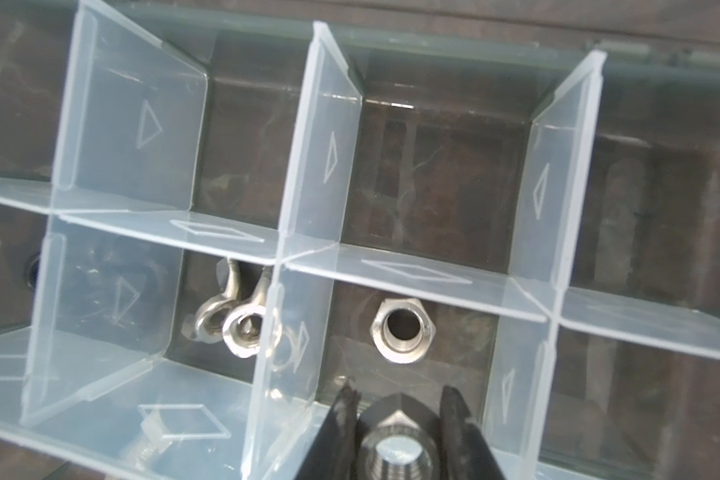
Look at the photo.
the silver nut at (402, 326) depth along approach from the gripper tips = 4.1 cm
